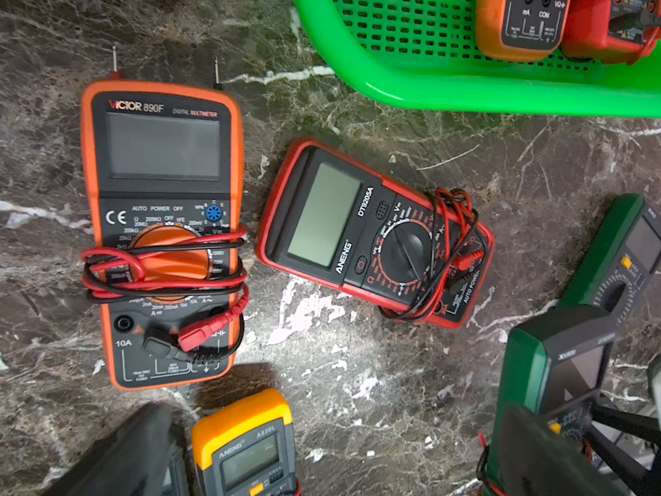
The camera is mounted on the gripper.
[request] Does nudging the yellow ANENG meter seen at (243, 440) on its left side, as the camera sees it, move it closer or farther, relative to the red multimeter seen at (350, 230)?
[reply] Closer.
[request] Suppose the picture is reflected across a vertical line. Would the orange multimeter seen at (163, 151) then sit to the right or left of the red multimeter seen at (350, 230)?
[reply] Right.
[request] Which half of the frame is the better place to drop a tool that must not touch the orange multimeter seen at (163, 151), right or left?
[reply] Right.
